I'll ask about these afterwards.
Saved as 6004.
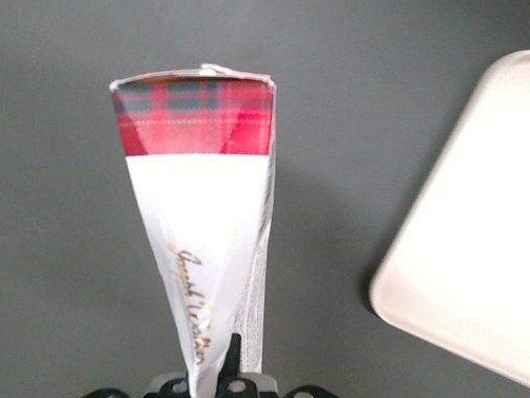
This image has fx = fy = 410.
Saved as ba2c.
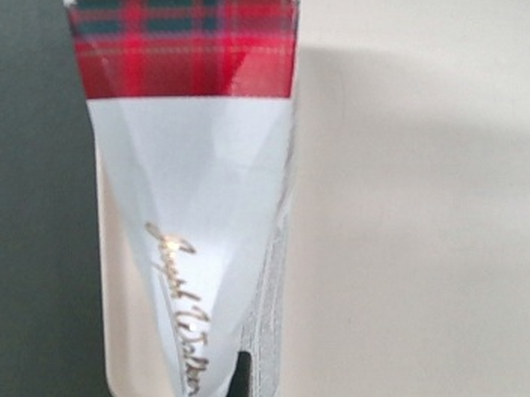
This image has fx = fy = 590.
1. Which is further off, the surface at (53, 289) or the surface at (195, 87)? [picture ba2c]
surface at (53, 289)
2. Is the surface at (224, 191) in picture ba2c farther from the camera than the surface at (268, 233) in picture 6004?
No
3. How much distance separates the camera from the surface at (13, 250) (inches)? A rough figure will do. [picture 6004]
16
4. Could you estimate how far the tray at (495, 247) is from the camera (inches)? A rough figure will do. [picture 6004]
15
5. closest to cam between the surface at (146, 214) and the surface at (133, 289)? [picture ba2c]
surface at (146, 214)
